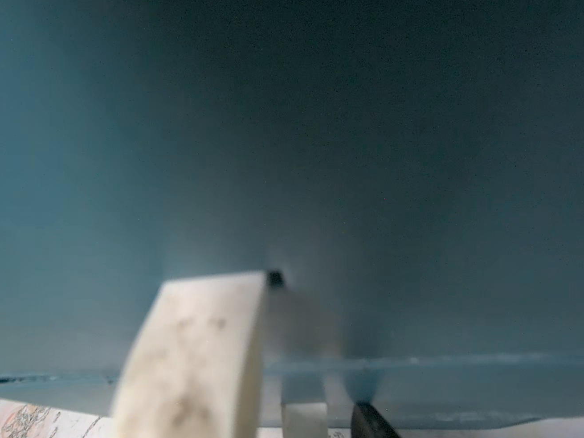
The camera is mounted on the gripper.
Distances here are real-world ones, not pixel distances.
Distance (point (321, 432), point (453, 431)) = 128 millimetres
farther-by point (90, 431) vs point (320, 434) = 102 millimetres
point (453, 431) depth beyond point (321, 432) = 84 millimetres
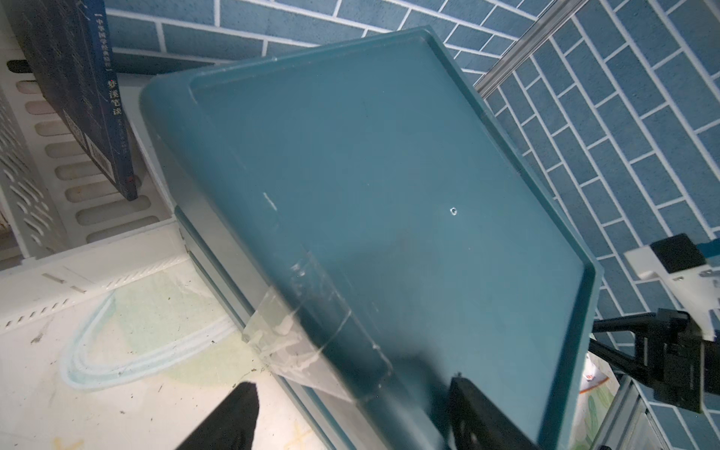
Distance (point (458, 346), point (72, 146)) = 374 millimetres
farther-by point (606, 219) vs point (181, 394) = 341 millimetres
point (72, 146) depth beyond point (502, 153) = 66 millimetres
